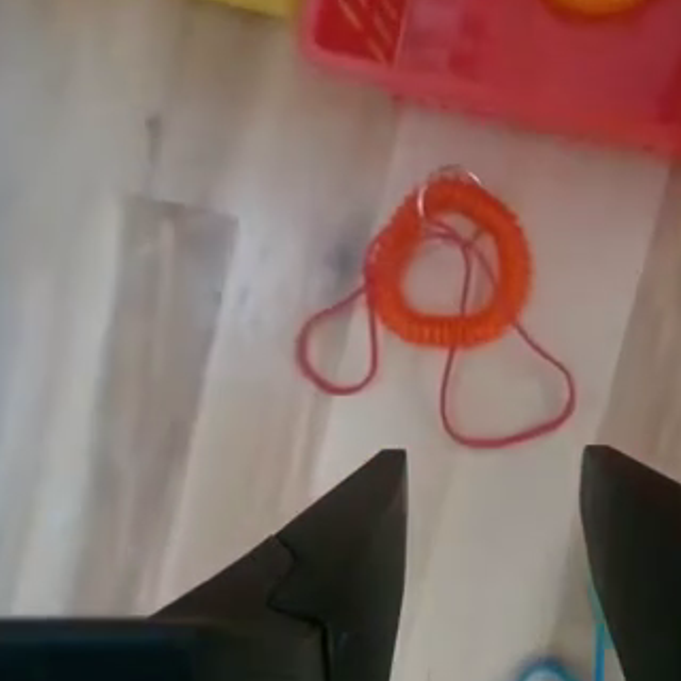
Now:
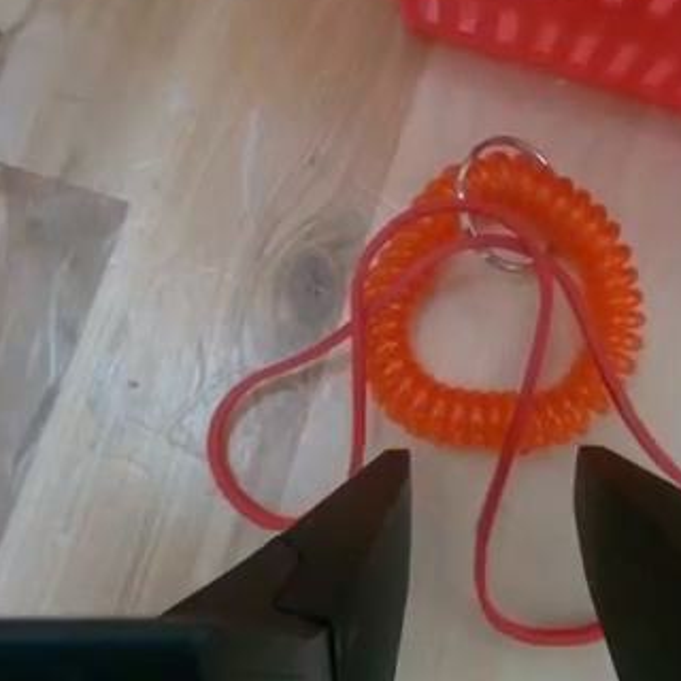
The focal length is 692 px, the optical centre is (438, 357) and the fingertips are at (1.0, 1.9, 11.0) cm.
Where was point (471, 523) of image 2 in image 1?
[436, 387]
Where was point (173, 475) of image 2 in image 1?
[280, 369]
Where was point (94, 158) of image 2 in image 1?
[216, 193]
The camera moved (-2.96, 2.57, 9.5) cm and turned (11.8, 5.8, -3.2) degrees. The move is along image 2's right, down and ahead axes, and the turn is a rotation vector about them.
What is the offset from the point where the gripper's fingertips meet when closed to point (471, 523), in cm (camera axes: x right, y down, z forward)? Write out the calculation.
In image 1: (436, 387)
Lens distortion: small
Without the rotation = (436, 387) rotated by (-11.8, -5.8, 3.2) degrees = (358, 532)
Parallax in x = 358 − 471 = -113 px
Pixels from centre = 358 − 438 = -80 px
Depth = (focal length × move right − pixels from centre × move ahead) / parallax = (692 × (-2.96) − (-80) × 9.5) / (-113) = (-2048.32 − (-760)) / (-113) = -1288.32 / (-113) = 11.4 cm
Right of the camera = (x − centre x) × depth / focal length = (471 − 438) × 11.4 / 692 = 0.5 cm
Down from the camera = (y − centre y) × depth / focal length = (523 − 357) × 11.4 / 692 = 2.7 cm
Offset = (right, down, depth) − fingertips = (0.5, 2.7, 11.4) − (1.0, 1.9, 11.0) = (-0.5, 0.8, 0.4) cm
Is that point where the fingertips would close? yes
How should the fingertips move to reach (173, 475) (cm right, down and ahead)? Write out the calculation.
In image 1: (280, 369)
Lens distortion: small
Without the rotation = (280, 369) rotated by (-11.8, -5.8, 3.2) degrees = (195, 505)
Parallax in y = 505 − 475 = 30 px
Pixels from centre = 505 − 357 = 148 px
Depth = (focal length × move down − pixels from centre × move ahead) / parallax = (692 × 2.57 − 148 × 9.5) / 30 = (1778.44 − 1406) / 30 = 372.44 / 30 = 12.4 cm
Right of the camera = (x − centre x) × depth / focal length = (173 − 438) × 12.4 / 692 = -4.7 cm
Down from the camera = (y − centre y) × depth / focal length = (475 − 357) × 12.4 / 692 = 2.1 cm
Offset = (right, down, depth) − fingertips = (-4.7, 2.1, 12.4) − (1.0, 1.9, 11.0) = (-5.7, 0.2, 1.4) cm
Is that point where the fingertips would close? no
